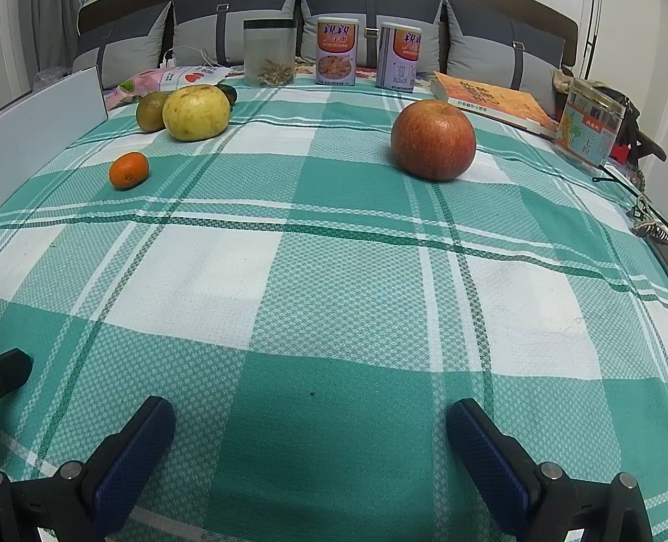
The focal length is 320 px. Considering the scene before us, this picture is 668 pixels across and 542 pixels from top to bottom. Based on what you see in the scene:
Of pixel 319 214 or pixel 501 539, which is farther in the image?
pixel 319 214

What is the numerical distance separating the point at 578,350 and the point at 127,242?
0.856 ft

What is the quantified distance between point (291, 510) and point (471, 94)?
56.0 centimetres

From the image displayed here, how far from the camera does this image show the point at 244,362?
11.7cm

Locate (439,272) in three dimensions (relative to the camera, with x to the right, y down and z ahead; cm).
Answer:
(5.4, 0.0, 16.1)

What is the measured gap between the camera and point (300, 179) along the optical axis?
0.715 ft

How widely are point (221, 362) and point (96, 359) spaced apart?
60mm

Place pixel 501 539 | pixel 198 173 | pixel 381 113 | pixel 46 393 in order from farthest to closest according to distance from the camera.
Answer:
pixel 381 113 > pixel 198 173 > pixel 46 393 > pixel 501 539

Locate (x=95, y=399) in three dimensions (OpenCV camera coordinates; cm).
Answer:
(-9.6, 4.9, 9.6)

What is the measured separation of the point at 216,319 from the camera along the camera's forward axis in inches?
5.14

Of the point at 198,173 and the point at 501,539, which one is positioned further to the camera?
the point at 198,173

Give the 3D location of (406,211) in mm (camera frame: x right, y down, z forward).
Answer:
(46, -38, 200)

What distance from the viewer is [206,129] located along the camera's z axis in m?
0.26

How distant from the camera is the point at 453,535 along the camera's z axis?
0.242ft

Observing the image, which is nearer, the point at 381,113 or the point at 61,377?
the point at 61,377

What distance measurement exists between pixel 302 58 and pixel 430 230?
124.4 cm

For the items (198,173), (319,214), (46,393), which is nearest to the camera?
(46,393)

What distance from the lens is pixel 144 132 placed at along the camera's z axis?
0.31m

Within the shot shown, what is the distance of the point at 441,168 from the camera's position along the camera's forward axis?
0.715ft

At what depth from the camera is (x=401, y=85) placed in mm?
454

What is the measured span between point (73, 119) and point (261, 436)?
1.592ft

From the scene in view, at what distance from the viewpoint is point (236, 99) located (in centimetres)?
35.6

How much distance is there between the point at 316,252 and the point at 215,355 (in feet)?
0.24
